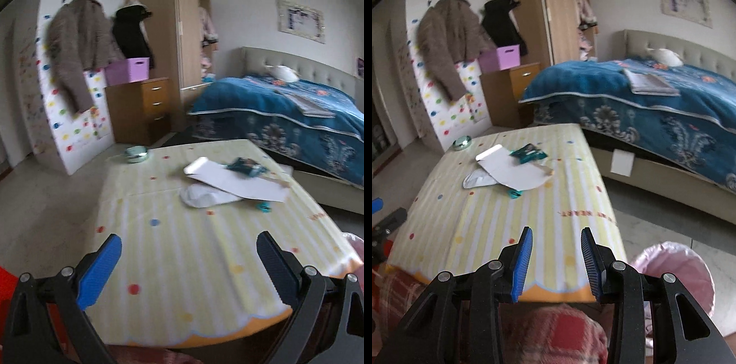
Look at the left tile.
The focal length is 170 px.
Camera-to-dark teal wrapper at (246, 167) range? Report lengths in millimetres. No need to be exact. 352 millimetres
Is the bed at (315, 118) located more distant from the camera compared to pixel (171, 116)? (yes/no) no
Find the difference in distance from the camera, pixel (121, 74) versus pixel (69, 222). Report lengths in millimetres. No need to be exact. 349 millimetres
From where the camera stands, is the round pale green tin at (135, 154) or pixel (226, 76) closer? the round pale green tin at (135, 154)
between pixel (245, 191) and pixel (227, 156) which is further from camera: pixel (227, 156)
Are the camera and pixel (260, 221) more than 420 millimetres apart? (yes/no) no
